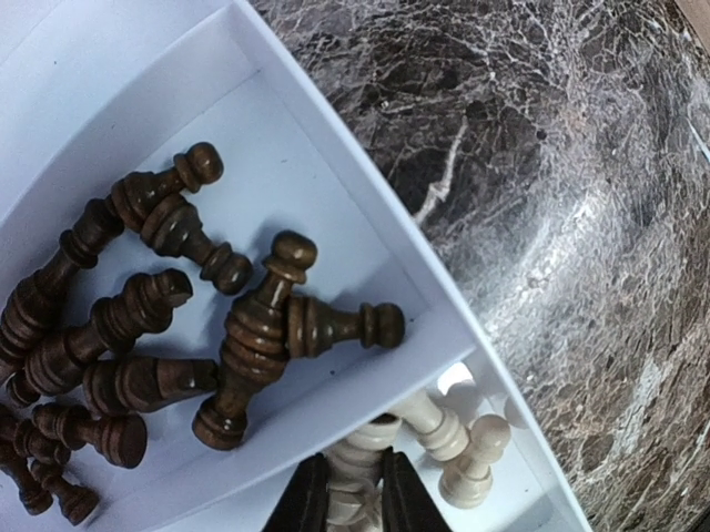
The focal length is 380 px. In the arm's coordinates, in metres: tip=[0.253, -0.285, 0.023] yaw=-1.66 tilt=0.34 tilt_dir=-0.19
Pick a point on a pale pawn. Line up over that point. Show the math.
Pale pawn: pixel (467, 477)
Going straight down, the gripper lands at: (353, 452)
Offset right in the image ≈ 0.031 m
Offset up in the image ≈ -0.003 m
Image right, in the arm's axes = (cos(yaw), sin(yaw)) = (cos(-1.66), sin(-1.66)) = (-0.089, -0.996)
Image up, in the arm's axes = (-sin(yaw), cos(yaw)) = (0.996, -0.089)
Move = offset right * image right + offset up * image up = 0.031 * (-0.089, -0.996) + (-0.003) * (0.996, -0.089) = (-0.006, -0.031) m
Target = tip + move = (0.253, -0.285) + (-0.006, -0.031) = (0.247, -0.316) m
Length of the move = sqrt((-0.006)^2 + (-0.031)^2) = 0.032 m
Lined up before moving (within 0.02 m)? 0.032 >= 0.02, so no
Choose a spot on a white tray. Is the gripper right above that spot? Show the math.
White tray: pixel (225, 85)
Going straight down, the gripper lands at: (353, 452)
Offset right in the image ≈ -0.031 m
Offset up in the image ≈ 0.101 m
Image right, in the arm's axes = (cos(yaw), sin(yaw)) = (cos(-1.66), sin(-1.66)) = (-0.089, -0.996)
Image up, in the arm's axes = (-sin(yaw), cos(yaw)) = (0.996, -0.089)
Move = offset right * image right + offset up * image up = -0.031 * (-0.089, -0.996) + 0.101 * (0.996, -0.089) = (0.103, 0.022) m
Target = tip + move = (0.253, -0.285) + (0.103, 0.022) = (0.356, -0.263) m
Length of the move = sqrt(0.103^2 + 0.022^2) = 0.105 m
Lined up (within 0.02 m)? 0.105 >= 0.02, so no
